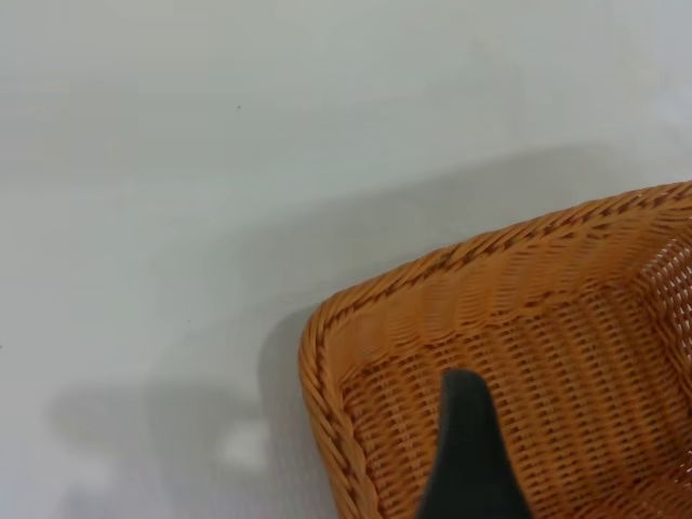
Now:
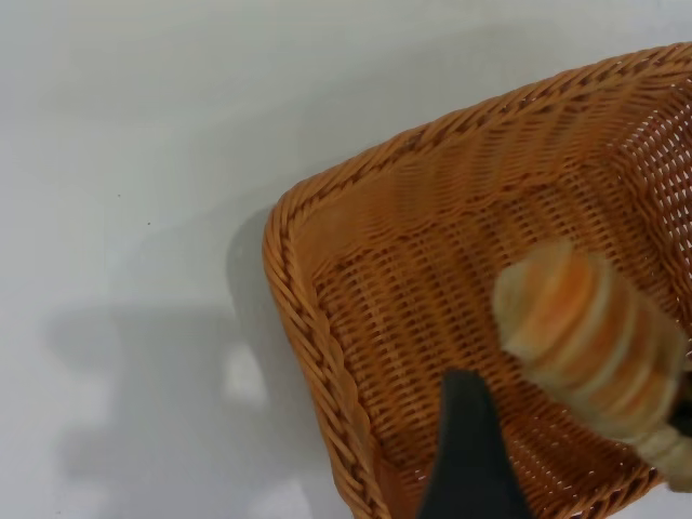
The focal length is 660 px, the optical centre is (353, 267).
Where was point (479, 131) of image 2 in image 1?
[506, 252]
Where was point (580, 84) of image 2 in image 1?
[602, 214]
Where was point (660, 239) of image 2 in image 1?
[678, 362]
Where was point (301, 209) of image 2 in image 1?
[336, 318]
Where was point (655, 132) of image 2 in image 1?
[674, 259]
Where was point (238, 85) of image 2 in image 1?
[281, 196]
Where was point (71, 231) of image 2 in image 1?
[116, 325]
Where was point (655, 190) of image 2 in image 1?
[674, 314]
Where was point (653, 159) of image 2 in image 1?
[672, 284]
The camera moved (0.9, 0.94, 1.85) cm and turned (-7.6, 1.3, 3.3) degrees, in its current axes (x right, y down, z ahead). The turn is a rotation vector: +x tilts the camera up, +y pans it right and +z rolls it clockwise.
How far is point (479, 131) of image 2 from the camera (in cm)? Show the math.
Same point in image 1: (506, 252)
Lens distortion: small
With the camera's turn undone = (506, 252) rotated by (7.6, -1.3, -3.3) degrees = (488, 155)
Shift in y = 155 − 131 = 24 px
Pixels from centre = 155 − 267 = -112 px
Depth = (focal length × move down − pixels from centre × move ahead) ÷ shift = (660 × 0.94 − (-112) × 1.85) ÷ 24 = (620.4 − (-207.2)) ÷ 24 = 827.6 ÷ 24 = 34.5 cm
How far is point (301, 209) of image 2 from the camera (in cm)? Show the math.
Same point in image 1: (336, 318)
Lens distortion: small
With the camera's turn undone = (336, 318) rotated by (7.6, -1.3, -3.3) degrees = (321, 232)
Shift in y = 232 − 209 = 23 px
Pixels from centre = 232 − 267 = -35 px
Depth = (focal length × move down − pixels from centre × move ahead) ÷ shift = (660 × 0.94 − (-35) × 1.85) ÷ 23 = (620.4 − (-64.75)) ÷ 23 = 685.15 ÷ 23 = 29.8 cm
